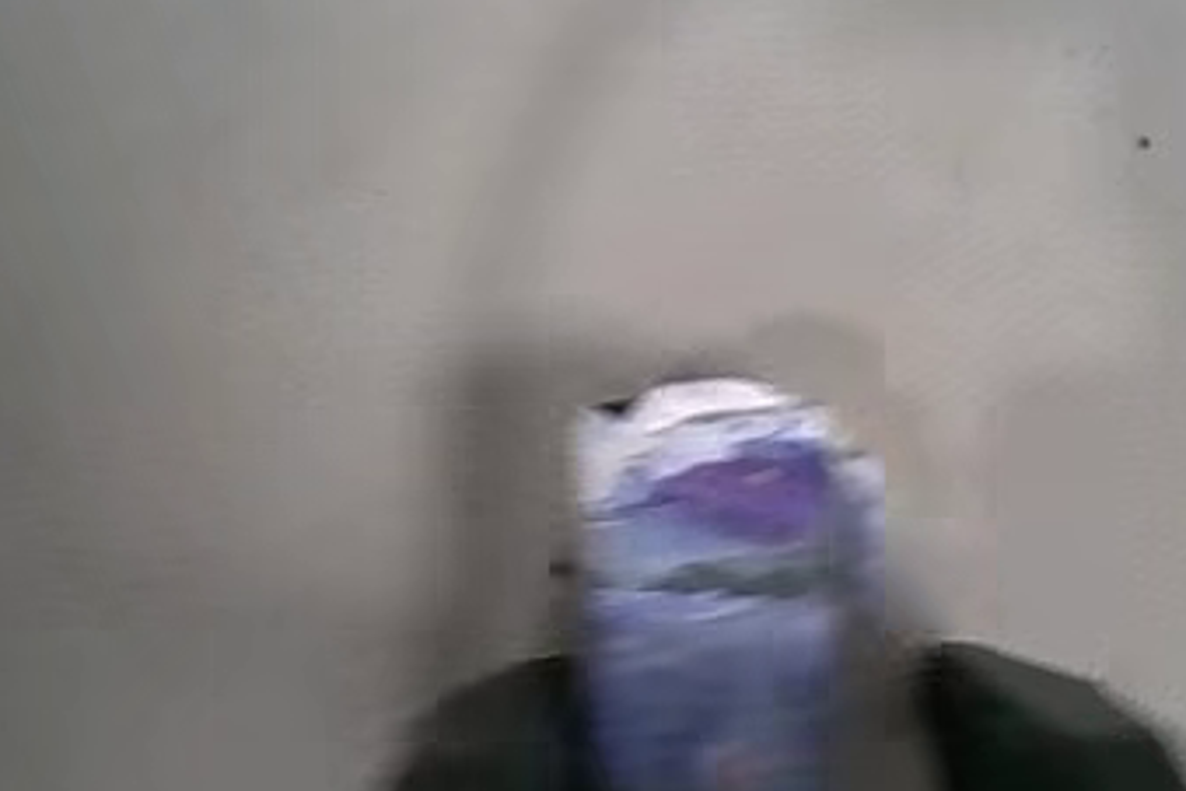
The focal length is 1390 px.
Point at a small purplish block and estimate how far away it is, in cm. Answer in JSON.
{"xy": [725, 558], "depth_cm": 8.9}
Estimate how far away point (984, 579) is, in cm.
11.8
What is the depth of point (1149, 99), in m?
0.119
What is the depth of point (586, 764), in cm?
9.1
